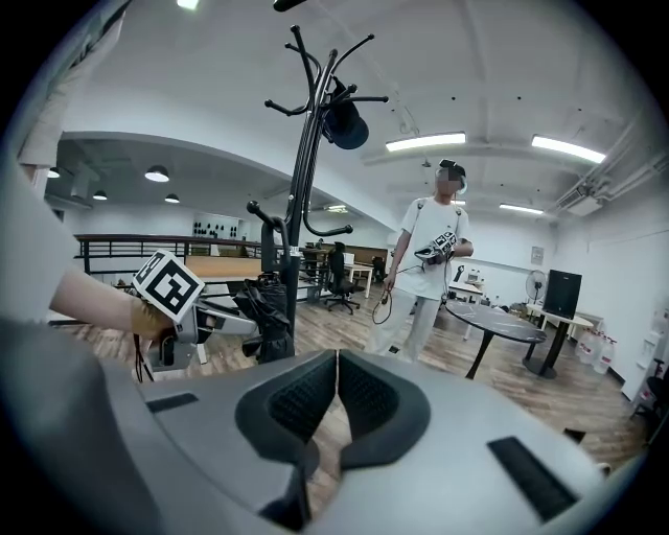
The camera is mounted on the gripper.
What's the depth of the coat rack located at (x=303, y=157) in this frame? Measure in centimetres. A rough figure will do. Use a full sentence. The coat rack located at (x=303, y=157) has a depth from the camera of 34 centimetres.
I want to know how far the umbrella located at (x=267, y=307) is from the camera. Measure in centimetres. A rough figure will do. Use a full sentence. The umbrella located at (x=267, y=307) sits 26 centimetres from the camera.
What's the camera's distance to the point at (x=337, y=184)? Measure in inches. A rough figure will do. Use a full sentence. The z-distance from the camera to the point at (x=337, y=184) is 132 inches.
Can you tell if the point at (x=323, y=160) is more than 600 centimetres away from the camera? No.
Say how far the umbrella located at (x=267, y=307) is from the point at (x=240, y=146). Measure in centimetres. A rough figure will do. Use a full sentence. The distance separating the umbrella located at (x=267, y=307) and the point at (x=240, y=146) is roughly 274 centimetres.
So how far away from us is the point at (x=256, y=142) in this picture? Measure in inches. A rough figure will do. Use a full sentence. The point at (x=256, y=142) sits 77 inches from the camera.
